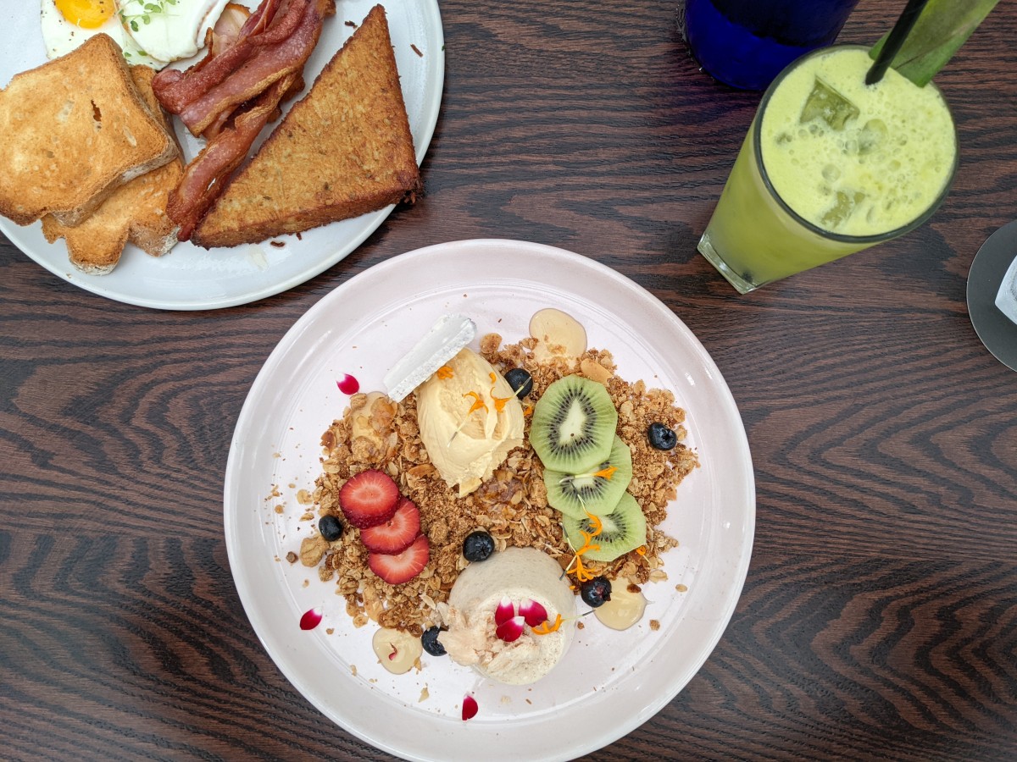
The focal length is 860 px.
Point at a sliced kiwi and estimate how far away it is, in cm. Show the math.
Location: (574, 425)
Endpoints: (561, 472), (585, 378)
Apparent size = sqrt((585 - 561)^2 + (472 - 378)^2) = 97 px
Actual size: about 4.8 cm
Depth = focal length * actual size / apparent size = 860 * 4.8 / 97 = 42.6 cm
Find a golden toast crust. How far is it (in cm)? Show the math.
Location: (325, 151)
Endpoints: (209, 247), (397, 70)
Apparent size = sqrt((397 - 209)^2 + (247 - 70)^2) = 258 px
Actual size: about 12.7 cm
Depth = focal length * actual size / apparent size = 860 * 12.7 / 258 = 42.3 cm
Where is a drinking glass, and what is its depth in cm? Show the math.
Location: (824, 181)
Endpoints: (712, 262), (934, 85)
Apparent size = sqrt((934 - 712)^2 + (262 - 85)^2) = 284 px
Actual size: about 11.3 cm
Depth = focal length * actual size / apparent size = 860 * 11.3 / 284 = 34.2 cm
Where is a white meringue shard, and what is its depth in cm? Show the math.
Location: (429, 355)
Endpoints: (388, 392), (469, 318)
Apparent size = sqrt((469 - 388)^2 + (392 - 318)^2) = 110 px
Actual size: about 5.2 cm
Depth = focal length * actual size / apparent size = 860 * 5.2 / 110 = 40.7 cm
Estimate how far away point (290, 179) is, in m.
0.427
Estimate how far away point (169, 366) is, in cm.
44.4
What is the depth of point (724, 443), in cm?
42.9
